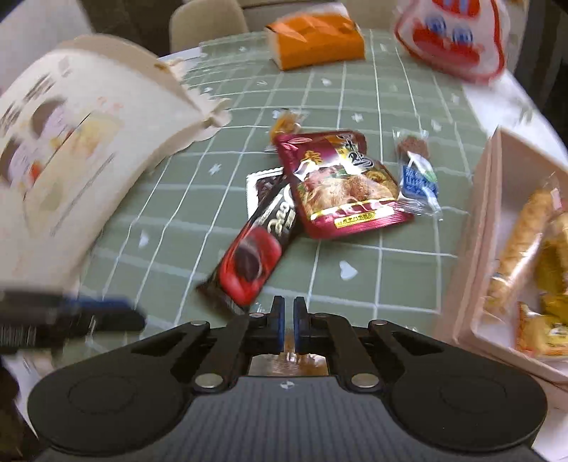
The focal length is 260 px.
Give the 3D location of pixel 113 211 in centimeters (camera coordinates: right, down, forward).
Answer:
(-20.5, -3.3, 25.9)

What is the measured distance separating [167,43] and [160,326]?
1.646 metres

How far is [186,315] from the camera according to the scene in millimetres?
199

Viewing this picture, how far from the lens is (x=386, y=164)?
0.245 meters

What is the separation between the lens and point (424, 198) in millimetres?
213

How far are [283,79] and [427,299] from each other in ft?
1.197

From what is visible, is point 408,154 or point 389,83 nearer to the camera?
point 408,154

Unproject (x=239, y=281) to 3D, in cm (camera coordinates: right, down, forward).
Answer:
(-3.6, 3.1, 19.0)

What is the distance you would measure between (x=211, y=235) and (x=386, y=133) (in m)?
0.218

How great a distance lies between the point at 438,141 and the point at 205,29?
47.97 inches

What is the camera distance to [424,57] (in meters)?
0.334

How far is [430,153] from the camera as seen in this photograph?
245 millimetres

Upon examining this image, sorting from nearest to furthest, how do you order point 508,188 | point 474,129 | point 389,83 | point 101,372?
point 101,372 → point 508,188 → point 474,129 → point 389,83

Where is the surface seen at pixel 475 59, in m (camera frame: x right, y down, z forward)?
(0.307, -0.294, 0.273)

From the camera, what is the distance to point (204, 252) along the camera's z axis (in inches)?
8.89

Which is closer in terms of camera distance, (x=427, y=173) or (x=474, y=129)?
(x=427, y=173)

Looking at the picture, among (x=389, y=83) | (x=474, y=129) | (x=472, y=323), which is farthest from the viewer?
(x=389, y=83)

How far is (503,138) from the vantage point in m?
0.166

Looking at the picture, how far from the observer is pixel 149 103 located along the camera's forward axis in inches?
10.33

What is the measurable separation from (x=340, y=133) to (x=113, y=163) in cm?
25.4

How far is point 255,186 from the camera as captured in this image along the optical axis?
0.832 ft

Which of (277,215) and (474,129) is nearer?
(277,215)

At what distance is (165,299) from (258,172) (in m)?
0.153
